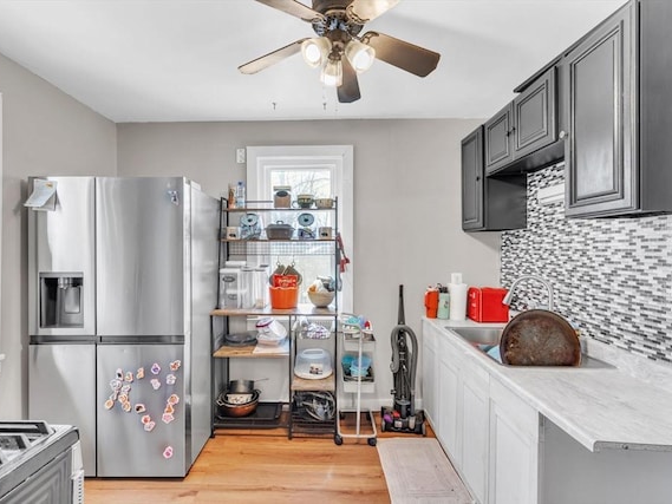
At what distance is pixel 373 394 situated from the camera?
327 cm

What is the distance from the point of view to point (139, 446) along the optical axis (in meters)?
2.31

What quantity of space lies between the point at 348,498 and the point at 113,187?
2.27 meters

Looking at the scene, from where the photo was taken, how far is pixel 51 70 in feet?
7.61

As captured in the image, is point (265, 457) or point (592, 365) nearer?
point (592, 365)

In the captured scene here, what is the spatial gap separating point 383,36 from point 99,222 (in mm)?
1895

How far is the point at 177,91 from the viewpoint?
8.66ft

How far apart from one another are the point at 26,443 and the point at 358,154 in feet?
9.08

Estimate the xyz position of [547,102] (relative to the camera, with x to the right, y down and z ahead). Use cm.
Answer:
(106, -75, 199)

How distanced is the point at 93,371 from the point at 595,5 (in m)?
3.21

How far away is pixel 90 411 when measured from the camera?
2.28 meters

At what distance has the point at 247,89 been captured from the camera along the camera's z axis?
261 cm

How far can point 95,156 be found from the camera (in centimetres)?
298

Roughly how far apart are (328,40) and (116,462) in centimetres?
257

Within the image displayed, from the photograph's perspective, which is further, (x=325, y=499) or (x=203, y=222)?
(x=203, y=222)

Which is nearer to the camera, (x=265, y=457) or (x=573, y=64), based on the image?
(x=573, y=64)

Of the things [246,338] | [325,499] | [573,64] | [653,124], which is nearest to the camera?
[653,124]

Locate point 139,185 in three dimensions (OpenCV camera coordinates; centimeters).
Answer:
(-118, -40, 230)

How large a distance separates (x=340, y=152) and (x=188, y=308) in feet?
5.71

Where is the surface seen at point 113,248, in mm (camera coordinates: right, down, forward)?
(-1329, -21, 2286)

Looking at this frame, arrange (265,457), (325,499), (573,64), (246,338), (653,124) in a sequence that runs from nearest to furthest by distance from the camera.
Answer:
(653,124)
(573,64)
(325,499)
(265,457)
(246,338)

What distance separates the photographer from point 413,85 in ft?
8.56

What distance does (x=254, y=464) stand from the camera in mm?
2524
